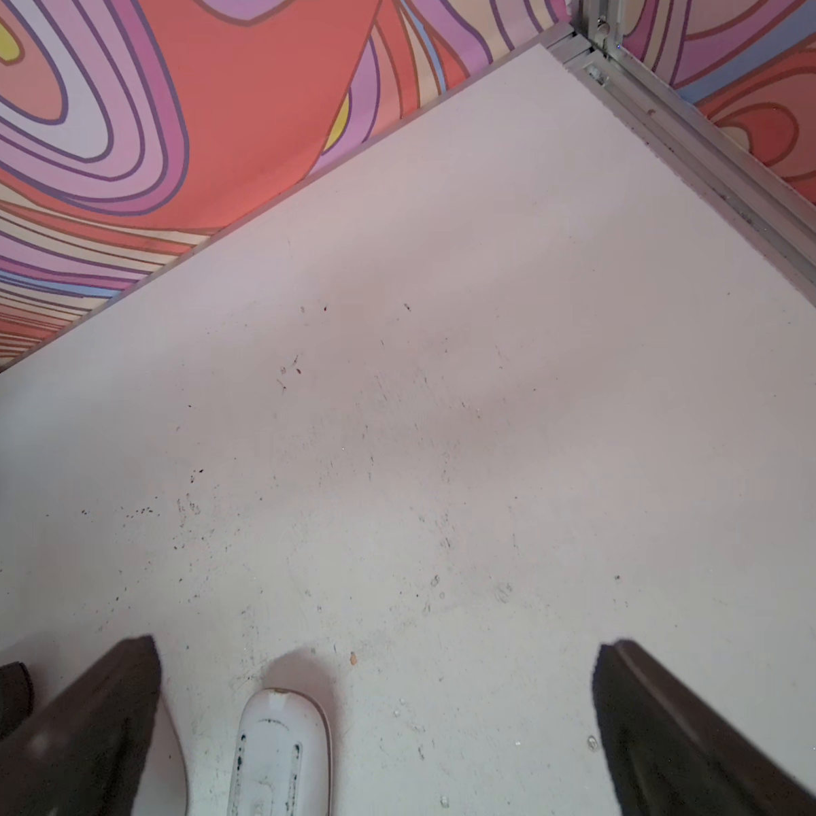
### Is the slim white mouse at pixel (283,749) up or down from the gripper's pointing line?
Down.

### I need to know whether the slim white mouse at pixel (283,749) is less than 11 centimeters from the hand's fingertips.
No.

